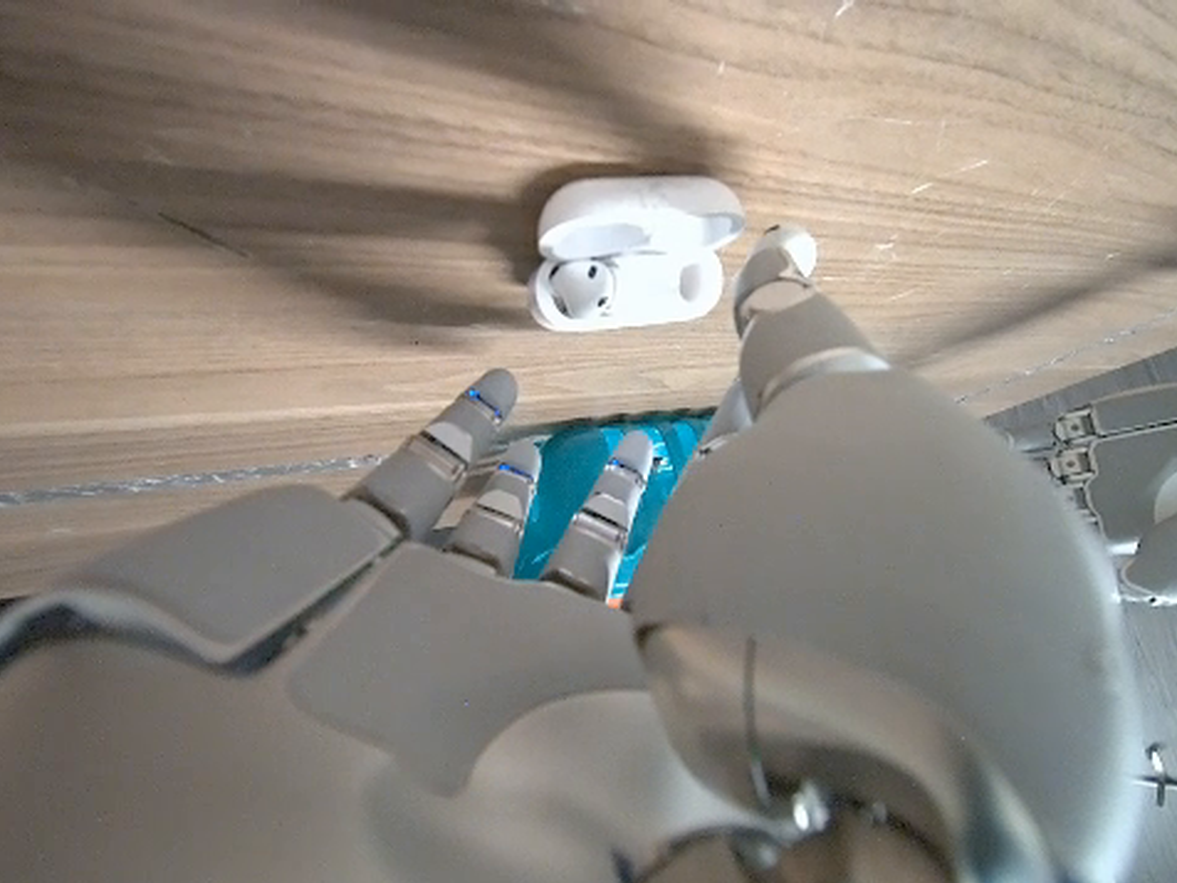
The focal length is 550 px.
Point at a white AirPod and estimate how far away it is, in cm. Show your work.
Pixel: (634, 231)
Opposite edges: (636, 179), (636, 325)
Size in the image = 325 - 179 = 146 px
Actual size ≈ 4.0 cm
Depth = focal length × actual size / size in the image = 550 × 4.0 / 146 = 15.1 cm
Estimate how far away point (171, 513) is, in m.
0.334
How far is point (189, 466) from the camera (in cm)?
27.1
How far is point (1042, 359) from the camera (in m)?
0.517
